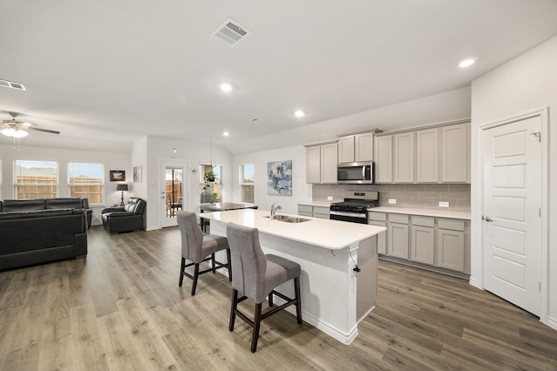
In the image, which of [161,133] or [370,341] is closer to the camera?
[370,341]

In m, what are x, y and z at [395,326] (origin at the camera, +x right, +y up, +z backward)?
(1.12, -1.35, -2.16)

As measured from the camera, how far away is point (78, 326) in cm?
219

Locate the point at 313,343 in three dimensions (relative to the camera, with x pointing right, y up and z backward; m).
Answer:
(0.30, -1.35, -1.93)

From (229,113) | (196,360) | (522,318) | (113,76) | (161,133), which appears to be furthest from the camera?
(161,133)

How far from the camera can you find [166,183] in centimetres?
687

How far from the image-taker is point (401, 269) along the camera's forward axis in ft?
11.7

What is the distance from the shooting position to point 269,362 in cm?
173

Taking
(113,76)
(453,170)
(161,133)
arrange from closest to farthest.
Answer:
(113,76)
(453,170)
(161,133)

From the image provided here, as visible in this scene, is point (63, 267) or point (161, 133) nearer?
point (63, 267)

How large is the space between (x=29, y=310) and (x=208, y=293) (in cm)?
185

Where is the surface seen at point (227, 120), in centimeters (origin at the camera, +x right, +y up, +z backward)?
(-108, 140, -488)

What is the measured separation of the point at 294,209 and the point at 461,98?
4.28 meters

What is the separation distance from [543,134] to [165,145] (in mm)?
7536

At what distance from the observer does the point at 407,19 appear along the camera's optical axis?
6.07 ft

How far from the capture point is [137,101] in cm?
371

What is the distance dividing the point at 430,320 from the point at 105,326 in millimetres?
3167

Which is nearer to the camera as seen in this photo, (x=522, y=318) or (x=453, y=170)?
(x=522, y=318)

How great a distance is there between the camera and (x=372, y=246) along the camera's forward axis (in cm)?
237

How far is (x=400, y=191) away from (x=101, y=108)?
5711 millimetres

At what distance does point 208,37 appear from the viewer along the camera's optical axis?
6.81 feet

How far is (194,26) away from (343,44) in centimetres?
136

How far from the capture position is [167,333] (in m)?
2.07
